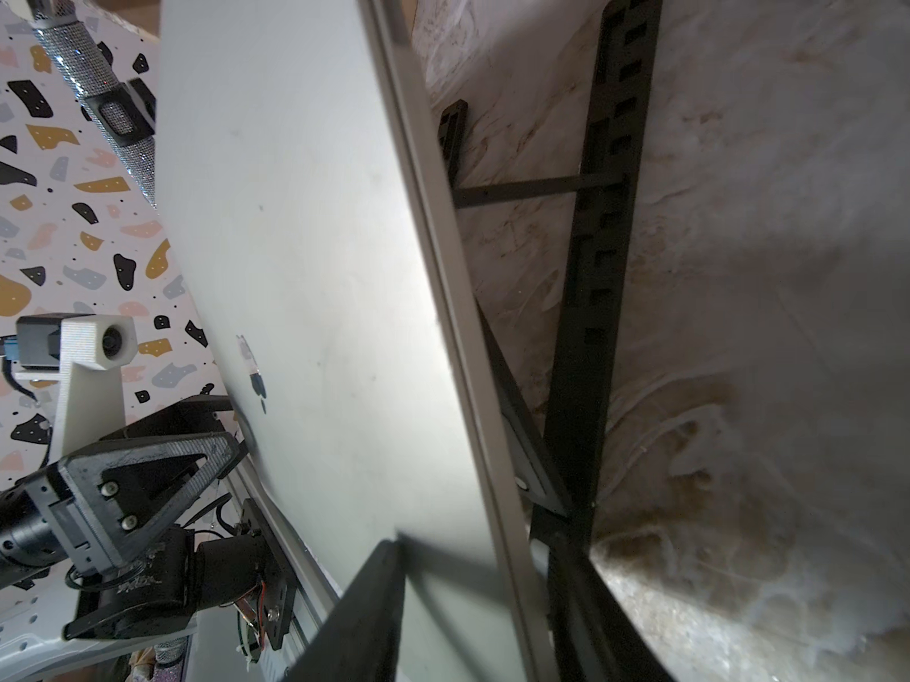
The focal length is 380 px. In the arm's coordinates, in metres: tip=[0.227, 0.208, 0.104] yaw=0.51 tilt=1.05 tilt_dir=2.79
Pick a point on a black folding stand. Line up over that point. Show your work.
Black folding stand: pixel (600, 237)
Spot straight below the gripper: (480, 556)
Gap right in the picture ≈ -0.005 m (measured parallel to the ground, though from here the point appears right of the landing spot)
Gap up in the picture ≈ 0.112 m
Picture right, in the arm's axes = (cos(yaw), sin(yaw)) = (cos(0.51), sin(0.51)) = (0.873, 0.488)
Picture up, in the arm's axes = (-sin(yaw), cos(yaw)) = (-0.488, 0.873)
Move = gap right × picture right + gap up × picture up = -0.005 × (0.873, 0.488) + 0.112 × (-0.488, 0.873) = (-0.059, 0.095) m
New position = tip + move = (0.227, 0.208) + (-0.059, 0.095) = (0.168, 0.303) m
Length of the move = √((-0.059)² + 0.095²) = 0.112 m
Lined up already (within 0.02 m)? 0.112 ≥ 0.02, so no
